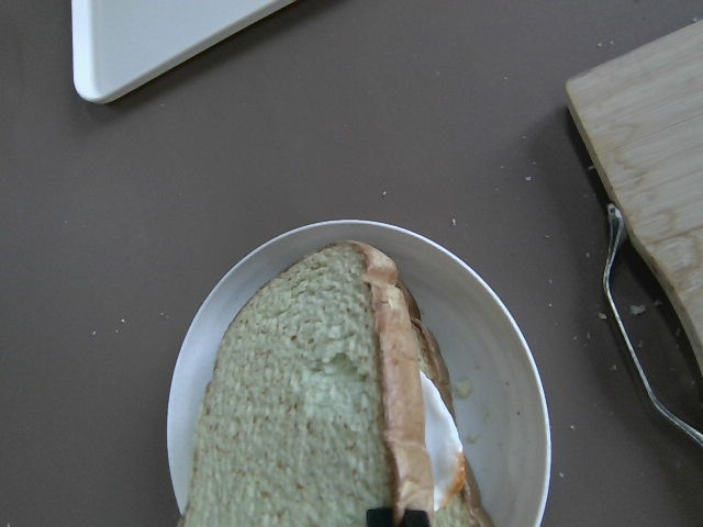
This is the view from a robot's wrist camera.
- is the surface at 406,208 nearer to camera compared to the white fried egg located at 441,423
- no
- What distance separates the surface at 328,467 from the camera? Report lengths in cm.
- ~17.5 centimetres
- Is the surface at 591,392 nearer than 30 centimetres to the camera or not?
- yes
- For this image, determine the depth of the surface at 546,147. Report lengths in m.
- ~0.252 metres
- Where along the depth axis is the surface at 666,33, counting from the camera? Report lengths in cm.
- ~23.9 centimetres
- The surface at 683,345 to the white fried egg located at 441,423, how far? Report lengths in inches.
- ~4.2 inches
